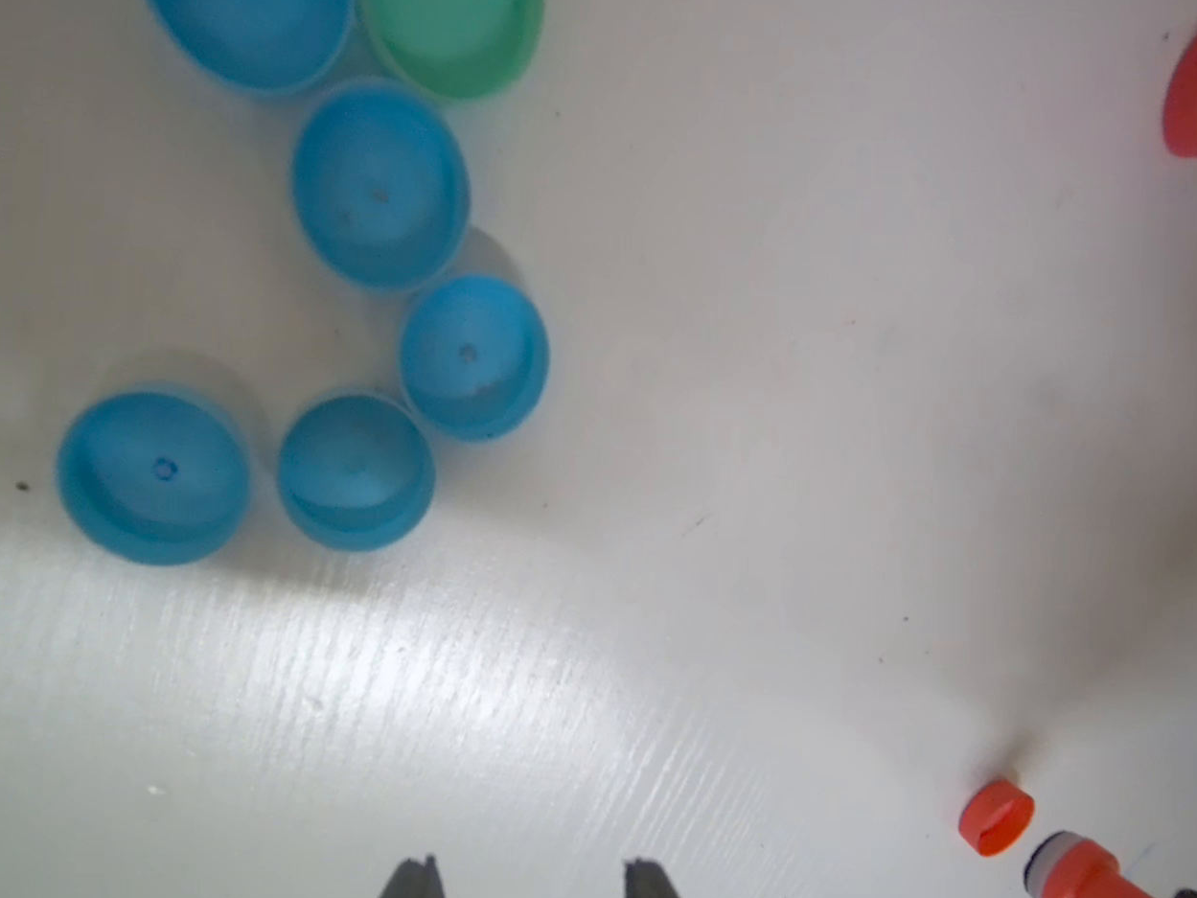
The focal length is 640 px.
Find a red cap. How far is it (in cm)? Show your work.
Pixel: (997, 815)
Edges: (972, 847), (1018, 789)
Span in the image = √((1018 − 972)² + (847 − 789)²) = 74 px
True span ≈ 2.5 cm
Distance from the camera = focal length × true span / span in the image = 640 × 2.5 / 74 = 21.6 cm
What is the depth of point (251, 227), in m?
0.097
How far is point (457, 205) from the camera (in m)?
0.100
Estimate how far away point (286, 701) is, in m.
0.126
